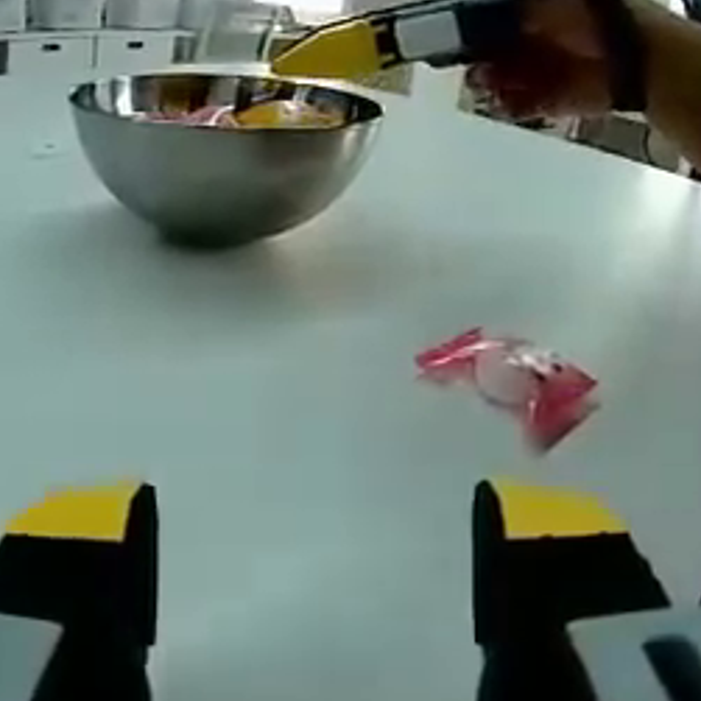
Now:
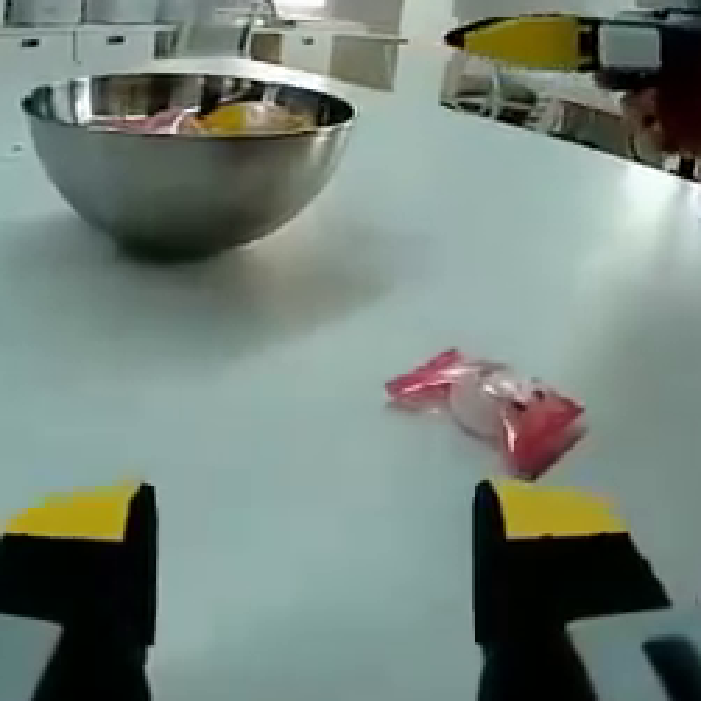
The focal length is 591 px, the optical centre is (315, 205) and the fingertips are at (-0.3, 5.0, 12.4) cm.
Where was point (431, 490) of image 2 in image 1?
[446, 470]
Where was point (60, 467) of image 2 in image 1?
[81, 453]
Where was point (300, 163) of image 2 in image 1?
[331, 157]
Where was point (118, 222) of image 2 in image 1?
[161, 210]
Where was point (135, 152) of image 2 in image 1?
[179, 143]
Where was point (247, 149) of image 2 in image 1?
[282, 142]
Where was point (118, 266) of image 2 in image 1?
[155, 254]
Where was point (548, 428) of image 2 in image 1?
[565, 397]
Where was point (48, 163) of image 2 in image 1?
[92, 154]
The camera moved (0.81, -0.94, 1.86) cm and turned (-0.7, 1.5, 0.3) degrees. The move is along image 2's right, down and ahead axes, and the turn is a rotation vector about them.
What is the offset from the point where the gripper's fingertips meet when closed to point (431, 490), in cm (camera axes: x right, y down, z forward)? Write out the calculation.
Same point in image 1: (446, 470)
Lens distortion: too large to triangulate
Estimated depth ≈ 18.9 cm
Right of the camera ≈ 4.1 cm
Down from the camera ≈ 10.1 cm
Offset = (right, down, depth) - fingertips = (4.1, 10.1, 18.9) - (-0.3, 5.0, 12.4) = (4.4, 5.1, 6.5) cm
Would closing now pinch that exact spot? no
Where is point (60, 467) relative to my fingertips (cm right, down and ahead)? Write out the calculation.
Same point in image 1: (81, 453)
Lens distortion: too large to triangulate
Estimated depth ≈ 17.7 cm
Right of the camera ≈ -8.9 cm
Down from the camera ≈ 9.1 cm
Offset = (right, down, depth) - fingertips = (-8.9, 9.1, 17.7) - (-0.3, 5.0, 12.4) = (-8.6, 4.1, 5.3) cm
Would closing now pinch that exact spot? no
